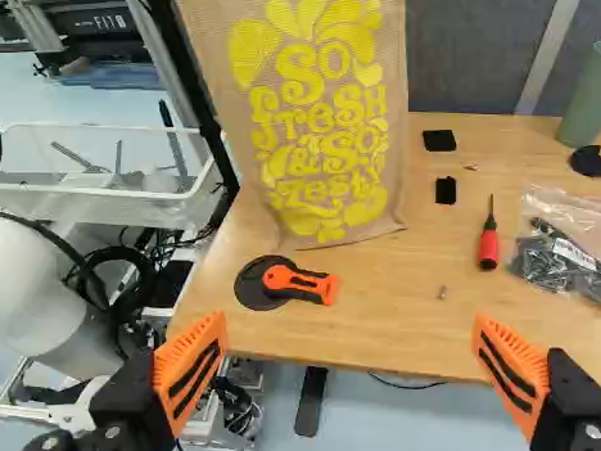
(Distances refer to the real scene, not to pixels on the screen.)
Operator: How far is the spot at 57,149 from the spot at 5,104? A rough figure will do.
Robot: It's about 296 centimeters.
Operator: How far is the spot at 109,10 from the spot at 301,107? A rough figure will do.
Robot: It's about 302 centimeters.
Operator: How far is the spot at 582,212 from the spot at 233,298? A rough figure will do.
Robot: It's about 58 centimeters.
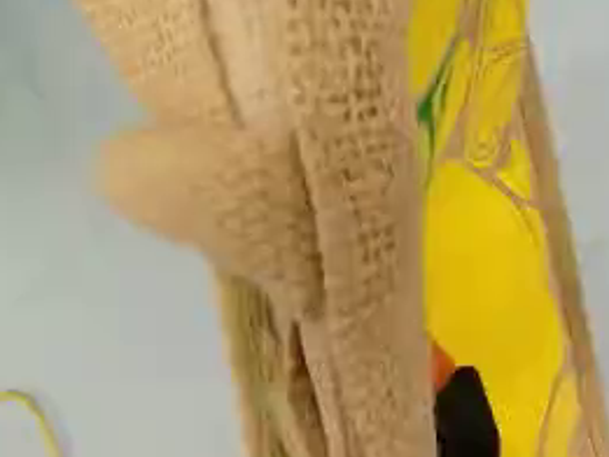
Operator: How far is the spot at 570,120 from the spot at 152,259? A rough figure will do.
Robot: It's about 78 centimeters.
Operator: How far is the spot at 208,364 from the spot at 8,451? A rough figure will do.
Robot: It's about 46 centimeters.
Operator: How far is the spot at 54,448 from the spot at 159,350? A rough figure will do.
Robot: It's about 30 centimeters.
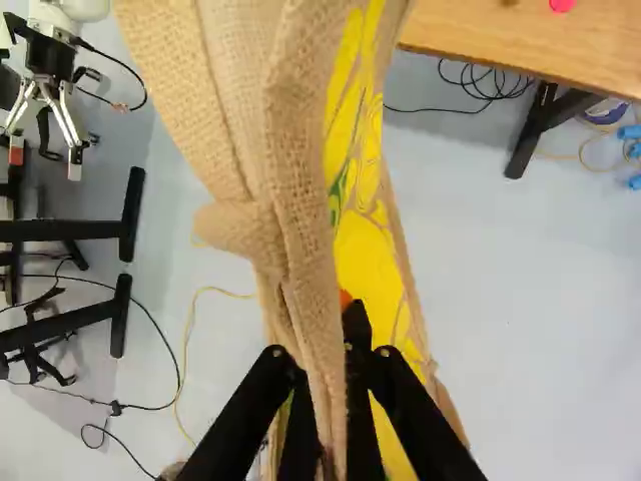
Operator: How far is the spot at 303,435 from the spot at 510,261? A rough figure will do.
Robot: It's about 133 centimeters.
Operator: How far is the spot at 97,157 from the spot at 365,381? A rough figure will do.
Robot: It's about 215 centimeters.
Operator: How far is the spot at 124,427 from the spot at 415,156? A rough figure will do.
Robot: It's about 257 centimeters.
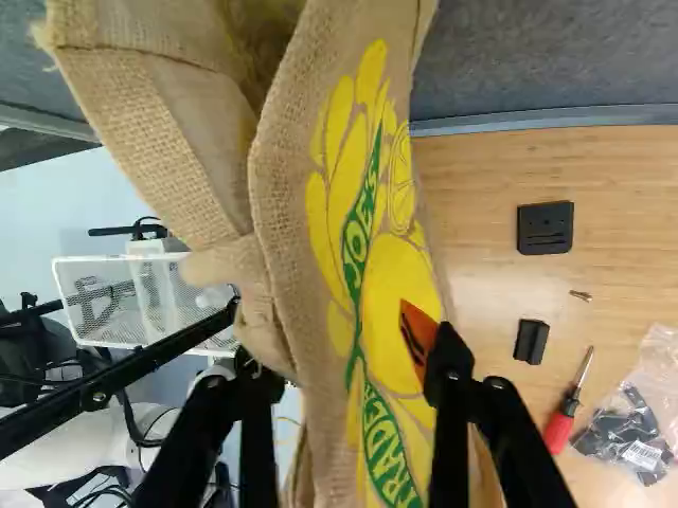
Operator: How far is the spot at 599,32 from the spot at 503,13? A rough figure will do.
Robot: It's about 9 centimeters.
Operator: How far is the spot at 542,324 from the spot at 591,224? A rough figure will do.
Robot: It's about 15 centimeters.
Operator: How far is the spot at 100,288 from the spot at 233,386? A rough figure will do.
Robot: It's about 78 centimeters.
